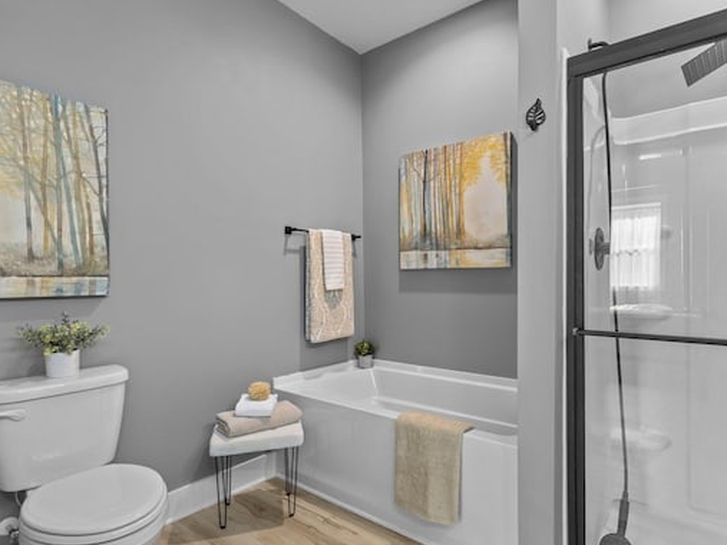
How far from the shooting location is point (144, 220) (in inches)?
86.8

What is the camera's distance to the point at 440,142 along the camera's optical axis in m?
2.94

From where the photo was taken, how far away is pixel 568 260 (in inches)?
64.0

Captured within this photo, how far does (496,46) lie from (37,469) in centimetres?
298

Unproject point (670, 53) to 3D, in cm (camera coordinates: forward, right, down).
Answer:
(139, 98, -69)

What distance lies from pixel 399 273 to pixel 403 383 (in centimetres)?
75

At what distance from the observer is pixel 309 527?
7.10ft

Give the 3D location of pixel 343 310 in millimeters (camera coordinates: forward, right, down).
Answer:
(3067, -125, 255)

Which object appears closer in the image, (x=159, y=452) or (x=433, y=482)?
(x=433, y=482)

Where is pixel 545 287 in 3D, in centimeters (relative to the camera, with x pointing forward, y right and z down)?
(160, 66, 5)

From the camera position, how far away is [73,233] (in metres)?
1.96

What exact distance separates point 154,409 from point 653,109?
2404 mm

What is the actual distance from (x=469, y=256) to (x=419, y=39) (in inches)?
59.0

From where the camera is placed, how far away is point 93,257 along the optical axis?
201cm

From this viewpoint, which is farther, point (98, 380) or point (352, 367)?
point (352, 367)

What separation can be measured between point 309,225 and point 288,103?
2.46ft

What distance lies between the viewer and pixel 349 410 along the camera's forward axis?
90.0 inches

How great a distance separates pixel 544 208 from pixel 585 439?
84cm

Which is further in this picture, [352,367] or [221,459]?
[352,367]

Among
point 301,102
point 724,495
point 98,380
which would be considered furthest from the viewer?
point 301,102

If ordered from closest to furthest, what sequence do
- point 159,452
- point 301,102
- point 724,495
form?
point 724,495 < point 159,452 < point 301,102

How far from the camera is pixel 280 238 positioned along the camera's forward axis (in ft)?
9.20

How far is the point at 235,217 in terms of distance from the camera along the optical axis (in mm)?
2572
